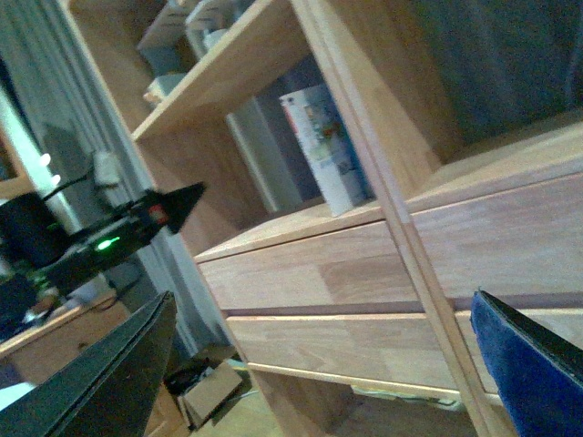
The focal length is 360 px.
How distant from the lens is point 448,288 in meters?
0.485

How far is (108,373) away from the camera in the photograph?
6.9 cm

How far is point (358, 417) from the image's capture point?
41.51 inches

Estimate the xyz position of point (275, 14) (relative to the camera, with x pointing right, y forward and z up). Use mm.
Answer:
(-23, 526, 305)

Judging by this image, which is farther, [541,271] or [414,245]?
[414,245]

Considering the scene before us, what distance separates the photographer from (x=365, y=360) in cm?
64.4

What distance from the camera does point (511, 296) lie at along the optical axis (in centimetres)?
43.7

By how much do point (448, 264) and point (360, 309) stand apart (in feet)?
0.634

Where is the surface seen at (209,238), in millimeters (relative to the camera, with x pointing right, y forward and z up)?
(-215, 953, -43)

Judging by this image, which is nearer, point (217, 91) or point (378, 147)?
point (378, 147)

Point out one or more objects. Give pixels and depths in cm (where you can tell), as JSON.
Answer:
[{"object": "cardboard box", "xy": [210, 392]}, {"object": "books", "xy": [323, 150], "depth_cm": 58.1}]

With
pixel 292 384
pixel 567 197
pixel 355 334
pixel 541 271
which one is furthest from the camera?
pixel 292 384

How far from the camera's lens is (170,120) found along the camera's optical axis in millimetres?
839

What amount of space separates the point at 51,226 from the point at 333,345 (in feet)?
1.675

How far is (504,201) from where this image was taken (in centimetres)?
39.6

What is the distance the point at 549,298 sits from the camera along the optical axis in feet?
1.348

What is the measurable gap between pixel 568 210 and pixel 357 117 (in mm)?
256

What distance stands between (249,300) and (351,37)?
1.877ft
